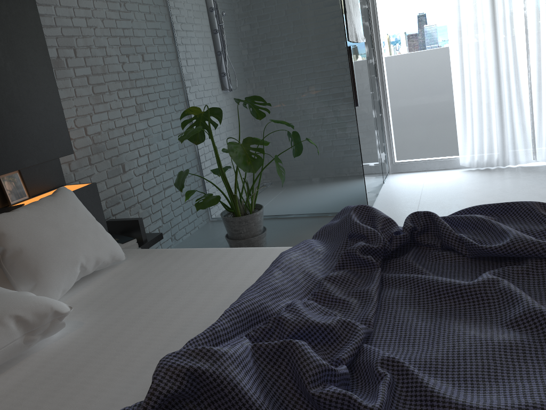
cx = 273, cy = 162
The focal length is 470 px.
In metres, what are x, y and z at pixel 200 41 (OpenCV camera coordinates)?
(-0.58, -0.97, 3.78)

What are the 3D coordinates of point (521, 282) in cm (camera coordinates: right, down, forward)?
(65, 31, 122)

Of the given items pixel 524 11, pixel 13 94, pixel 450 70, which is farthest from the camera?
pixel 450 70

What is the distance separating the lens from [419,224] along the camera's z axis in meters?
1.58

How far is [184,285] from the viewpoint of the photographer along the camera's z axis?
6.02ft

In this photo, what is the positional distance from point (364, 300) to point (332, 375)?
37cm

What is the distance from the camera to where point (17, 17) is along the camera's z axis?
89.5 inches

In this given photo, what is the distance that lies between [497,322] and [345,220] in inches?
27.3

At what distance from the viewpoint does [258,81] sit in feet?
12.1

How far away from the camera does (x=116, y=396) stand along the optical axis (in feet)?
4.03

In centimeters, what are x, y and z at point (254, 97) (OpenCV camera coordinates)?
(-12, -44, 318)

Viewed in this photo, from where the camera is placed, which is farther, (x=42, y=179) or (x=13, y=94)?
(x=42, y=179)

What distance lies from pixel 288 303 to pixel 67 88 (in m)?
2.11

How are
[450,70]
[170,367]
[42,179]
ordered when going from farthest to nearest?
1. [450,70]
2. [42,179]
3. [170,367]

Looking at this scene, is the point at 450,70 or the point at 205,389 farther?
the point at 450,70

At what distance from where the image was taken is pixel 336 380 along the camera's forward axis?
0.98m

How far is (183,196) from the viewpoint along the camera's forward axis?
3.80 m

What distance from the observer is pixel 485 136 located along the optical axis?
427 cm

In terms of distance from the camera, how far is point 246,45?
365 cm

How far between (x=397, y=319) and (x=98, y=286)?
4.23 ft

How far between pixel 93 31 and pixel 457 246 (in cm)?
256

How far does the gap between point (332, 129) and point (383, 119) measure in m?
1.20

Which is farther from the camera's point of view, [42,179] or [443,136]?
[443,136]
